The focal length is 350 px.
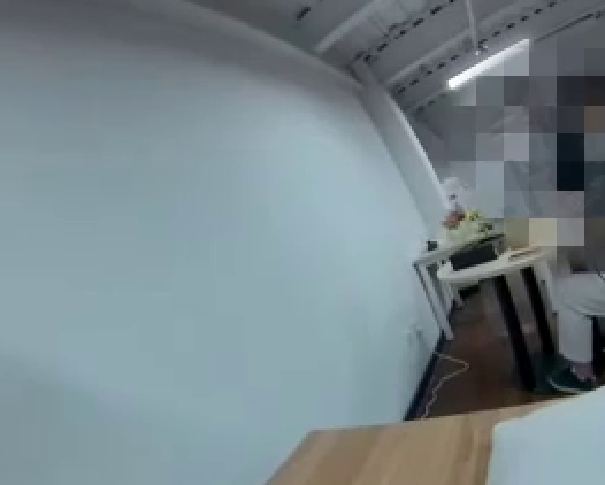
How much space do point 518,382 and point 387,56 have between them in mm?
3762

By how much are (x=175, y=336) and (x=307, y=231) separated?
0.97 m

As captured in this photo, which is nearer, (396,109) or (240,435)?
(240,435)

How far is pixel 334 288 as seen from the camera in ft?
5.61

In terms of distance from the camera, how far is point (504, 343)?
7.576 feet

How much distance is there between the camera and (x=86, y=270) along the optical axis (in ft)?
2.54

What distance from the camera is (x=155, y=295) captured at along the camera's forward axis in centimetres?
90.7

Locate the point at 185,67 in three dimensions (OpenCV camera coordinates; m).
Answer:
(-0.510, -0.859, 1.594)

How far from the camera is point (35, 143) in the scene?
0.82 meters

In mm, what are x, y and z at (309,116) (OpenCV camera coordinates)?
(64, -872, 2480)

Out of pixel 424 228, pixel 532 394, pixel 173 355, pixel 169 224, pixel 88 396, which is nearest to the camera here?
pixel 88 396

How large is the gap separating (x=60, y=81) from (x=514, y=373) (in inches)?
101.69

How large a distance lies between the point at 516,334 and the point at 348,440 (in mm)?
1498

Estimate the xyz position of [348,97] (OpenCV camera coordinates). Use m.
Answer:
(0.486, -1.460, 3.630)

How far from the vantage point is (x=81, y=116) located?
99.3 cm

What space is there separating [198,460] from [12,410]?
50.5 centimetres

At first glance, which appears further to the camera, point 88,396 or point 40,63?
point 40,63

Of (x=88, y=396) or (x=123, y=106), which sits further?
(x=123, y=106)

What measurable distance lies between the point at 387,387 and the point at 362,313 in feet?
1.38

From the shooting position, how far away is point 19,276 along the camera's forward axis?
63.0 centimetres

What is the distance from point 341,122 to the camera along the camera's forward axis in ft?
9.82

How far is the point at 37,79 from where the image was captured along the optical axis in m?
0.92

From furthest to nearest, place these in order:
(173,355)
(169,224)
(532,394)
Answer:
1. (532,394)
2. (169,224)
3. (173,355)
